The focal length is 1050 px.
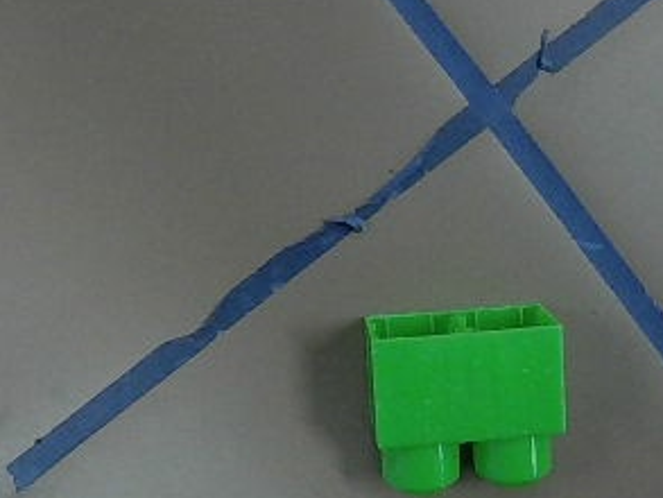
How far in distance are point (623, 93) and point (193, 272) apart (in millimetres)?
159

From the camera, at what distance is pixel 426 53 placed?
352 millimetres

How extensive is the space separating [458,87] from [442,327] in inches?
3.26

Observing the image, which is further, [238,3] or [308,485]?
[308,485]

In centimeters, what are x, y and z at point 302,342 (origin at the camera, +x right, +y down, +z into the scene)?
(-1.0, 3.3, 36.7)

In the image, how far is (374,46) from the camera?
0.35 m

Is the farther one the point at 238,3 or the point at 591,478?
the point at 591,478

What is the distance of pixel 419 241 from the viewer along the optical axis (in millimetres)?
362

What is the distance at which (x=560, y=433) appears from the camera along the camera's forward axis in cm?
37.6

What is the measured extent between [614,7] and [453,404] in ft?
0.47

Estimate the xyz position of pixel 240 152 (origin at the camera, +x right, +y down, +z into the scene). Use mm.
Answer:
(-30, -32, 355)

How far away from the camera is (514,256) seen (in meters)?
0.36

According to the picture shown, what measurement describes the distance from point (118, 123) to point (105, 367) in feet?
0.28

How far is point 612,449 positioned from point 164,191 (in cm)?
18.3

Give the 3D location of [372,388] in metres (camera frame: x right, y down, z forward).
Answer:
(0.014, 0.046, 0.352)

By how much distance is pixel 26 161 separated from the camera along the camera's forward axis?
0.35 metres

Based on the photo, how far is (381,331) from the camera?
1.183ft

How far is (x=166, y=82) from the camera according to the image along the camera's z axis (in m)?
0.35

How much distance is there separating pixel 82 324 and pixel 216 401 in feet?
0.17

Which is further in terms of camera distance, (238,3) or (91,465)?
(91,465)

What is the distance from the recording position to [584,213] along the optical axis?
14.29 inches
